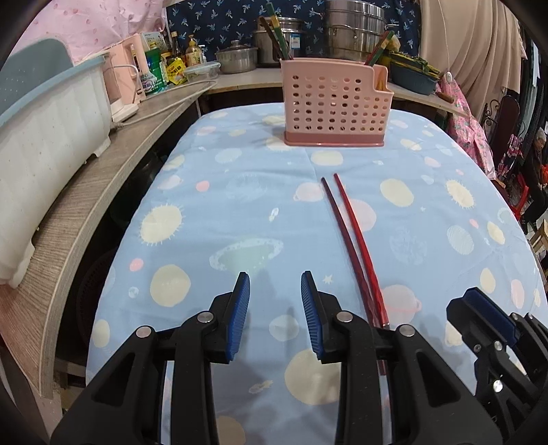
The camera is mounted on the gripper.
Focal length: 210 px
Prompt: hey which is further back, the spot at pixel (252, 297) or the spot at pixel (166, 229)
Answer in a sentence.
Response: The spot at pixel (166, 229) sits farther back.

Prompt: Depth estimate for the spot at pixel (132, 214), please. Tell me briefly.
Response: Somewhere near 48.9 cm.

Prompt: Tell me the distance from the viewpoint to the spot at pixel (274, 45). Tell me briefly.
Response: Looks like 66.1 cm.

